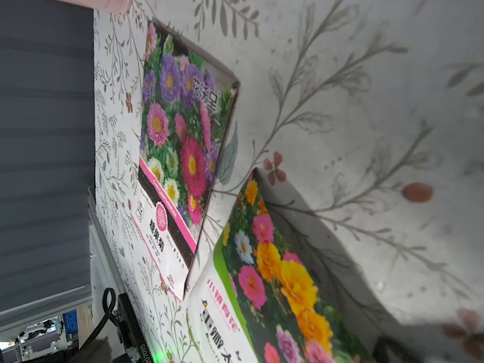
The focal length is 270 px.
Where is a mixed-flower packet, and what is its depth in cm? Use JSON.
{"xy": [189, 87], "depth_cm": 16.3}
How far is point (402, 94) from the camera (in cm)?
7.7
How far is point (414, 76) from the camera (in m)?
0.07
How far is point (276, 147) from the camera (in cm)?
11.8
